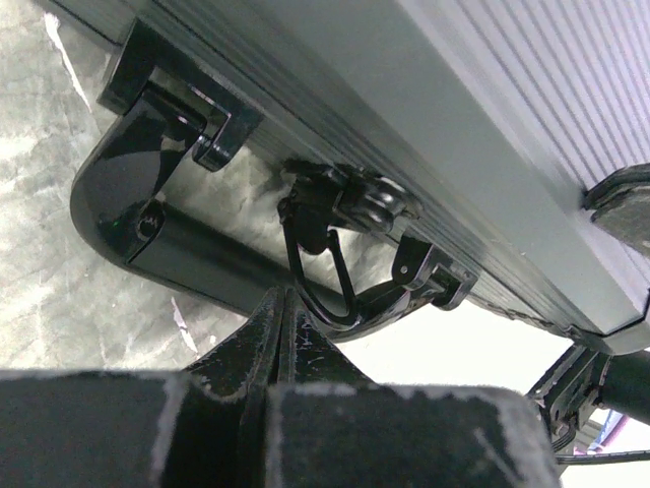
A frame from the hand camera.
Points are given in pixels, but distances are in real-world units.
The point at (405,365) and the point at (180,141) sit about 0.192 meters from each other.
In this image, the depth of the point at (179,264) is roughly 0.140 meters.
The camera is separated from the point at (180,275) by 0.143 meters.
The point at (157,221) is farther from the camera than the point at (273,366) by 0.049 meters.
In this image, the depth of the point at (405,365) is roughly 0.254 meters.
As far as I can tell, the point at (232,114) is 0.109 meters from the camera.
